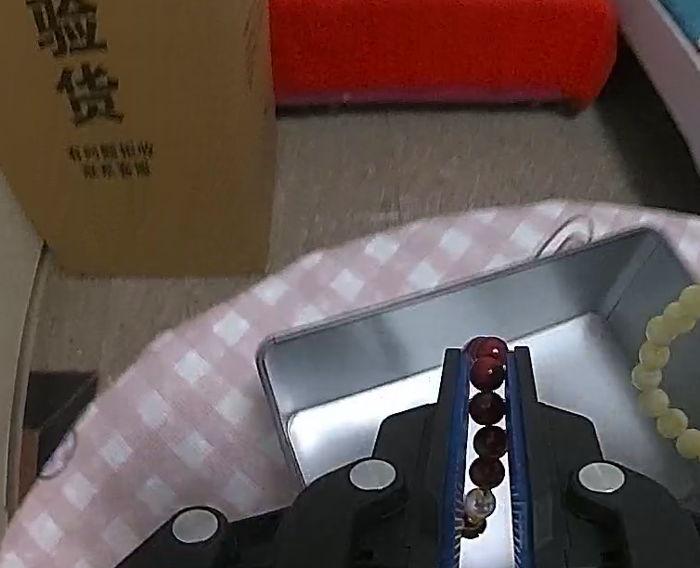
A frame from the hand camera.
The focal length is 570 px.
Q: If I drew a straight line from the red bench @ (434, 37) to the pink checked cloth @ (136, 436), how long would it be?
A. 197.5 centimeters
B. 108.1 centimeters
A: B. 108.1 centimeters
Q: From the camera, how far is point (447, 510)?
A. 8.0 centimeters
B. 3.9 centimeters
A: A. 8.0 centimeters
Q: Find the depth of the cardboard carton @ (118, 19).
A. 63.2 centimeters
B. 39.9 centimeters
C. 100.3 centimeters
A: A. 63.2 centimeters
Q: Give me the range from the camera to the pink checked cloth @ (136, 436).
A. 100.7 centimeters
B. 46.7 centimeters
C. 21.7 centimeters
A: C. 21.7 centimeters
